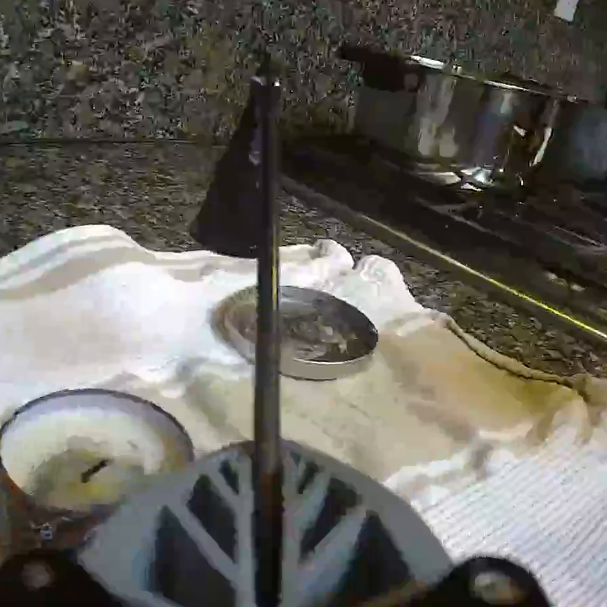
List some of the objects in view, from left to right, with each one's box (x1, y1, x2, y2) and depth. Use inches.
round metal lid: [216, 286, 378, 380]; 13.7 in
stainless steel pot: [339, 48, 563, 189]; 23.2 in

